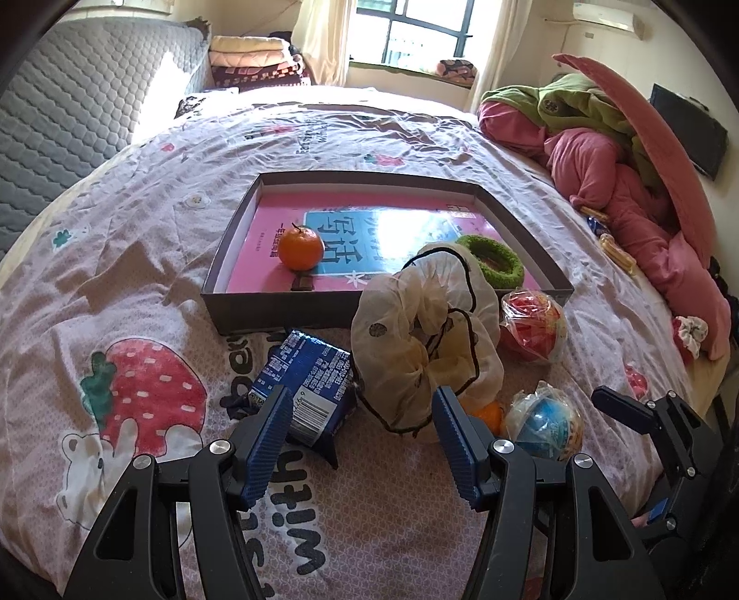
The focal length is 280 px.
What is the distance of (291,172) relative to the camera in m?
0.32

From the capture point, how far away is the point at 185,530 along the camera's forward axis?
95mm

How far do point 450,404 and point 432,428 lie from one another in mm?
30

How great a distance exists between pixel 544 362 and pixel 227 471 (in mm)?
194

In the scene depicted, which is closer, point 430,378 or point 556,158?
point 430,378

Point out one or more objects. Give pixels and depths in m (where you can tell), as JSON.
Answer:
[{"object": "strawberry-print quilt", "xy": [153, 258], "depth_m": 0.217}, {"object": "curtained window", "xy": [415, 27]}, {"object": "quilted grey headboard", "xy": [69, 110]}]

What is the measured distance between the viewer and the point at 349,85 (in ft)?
6.56

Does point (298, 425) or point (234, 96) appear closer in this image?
point (298, 425)

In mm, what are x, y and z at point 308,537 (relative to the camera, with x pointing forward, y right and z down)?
(109, -28, 111)

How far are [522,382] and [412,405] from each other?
0.345ft

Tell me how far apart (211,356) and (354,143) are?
0.49 m

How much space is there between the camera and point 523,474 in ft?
0.20

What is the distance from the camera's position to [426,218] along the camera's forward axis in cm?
31.5

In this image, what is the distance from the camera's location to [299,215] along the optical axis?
11.55 inches

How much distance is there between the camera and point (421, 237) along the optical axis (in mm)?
282

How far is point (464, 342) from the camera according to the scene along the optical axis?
0.14 metres

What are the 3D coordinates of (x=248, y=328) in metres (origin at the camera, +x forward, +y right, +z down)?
(0.184, -0.080, 0.008)
